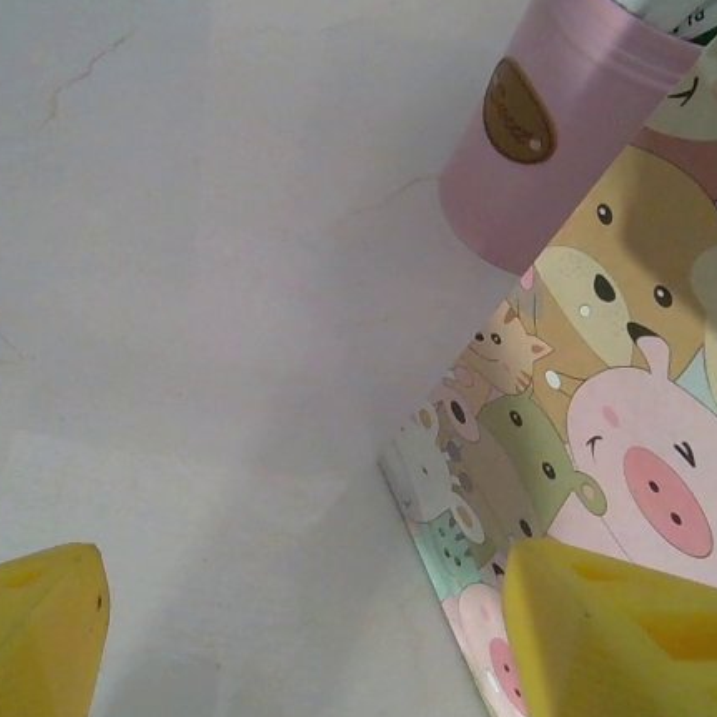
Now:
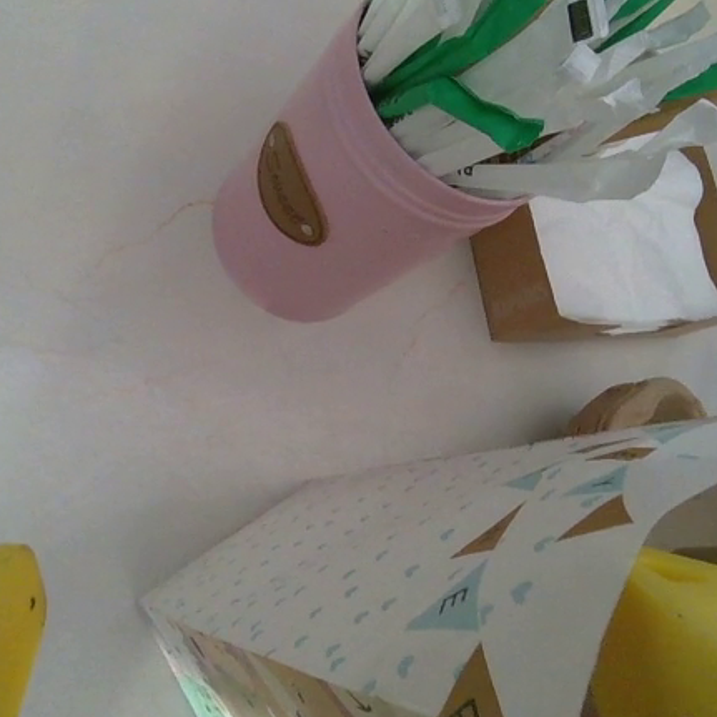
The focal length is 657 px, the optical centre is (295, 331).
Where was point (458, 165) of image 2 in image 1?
[686, 11]
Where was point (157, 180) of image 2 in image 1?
[388, 162]
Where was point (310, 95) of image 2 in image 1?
[531, 18]
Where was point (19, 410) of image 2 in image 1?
[276, 332]
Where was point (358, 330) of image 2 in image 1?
hidden
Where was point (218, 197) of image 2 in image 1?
[444, 170]
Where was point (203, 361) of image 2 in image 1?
[438, 306]
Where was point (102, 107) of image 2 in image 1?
[339, 110]
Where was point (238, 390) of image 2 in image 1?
[474, 332]
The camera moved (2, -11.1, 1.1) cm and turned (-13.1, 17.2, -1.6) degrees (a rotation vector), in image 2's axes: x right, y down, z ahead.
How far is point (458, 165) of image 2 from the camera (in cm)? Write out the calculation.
Match in image 1: (686, 11)
Lens distortion: small
Corrected for the turn = (686, 11) rotated by (13.1, -17.2, 1.6) degrees = (498, -133)
Parallax in y = -133 − 165 = -298 px
Pixels from centre = -133 − 331 = -464 px
Depth = (focal length × move down − pixels from centre × move ahead) / parallax = (657 × (-11.1) − (-464) × 1.1) / (-298) = (-7292.7 − (-510.4)) / (-298) = -6782.3 / (-298) = 22.8 cm
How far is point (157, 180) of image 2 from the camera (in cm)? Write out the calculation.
Match in image 1: (388, 162)
Lens distortion: small
Corrected for the turn = (388, 162) rotated by (13.1, -17.2, 1.6) degrees = (195, -13)
Parallax in y = -13 − 180 = -193 px
Pixels from centre = -13 − 331 = -344 px
Depth = (focal length × move down − pixels from centre × move ahead) / parallax = (657 × (-11.1) − (-344) × 1.1) / (-193) = (-7292.7 − (-378.4)) / (-193) = -6914.3 / (-193) = 35.8 cm
